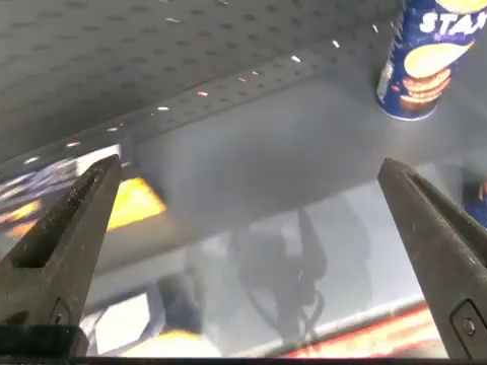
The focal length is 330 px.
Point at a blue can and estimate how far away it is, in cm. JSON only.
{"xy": [439, 24], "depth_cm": 27.5}
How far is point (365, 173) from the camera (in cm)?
35.4
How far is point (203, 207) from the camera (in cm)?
37.4
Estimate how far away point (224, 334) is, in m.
0.31
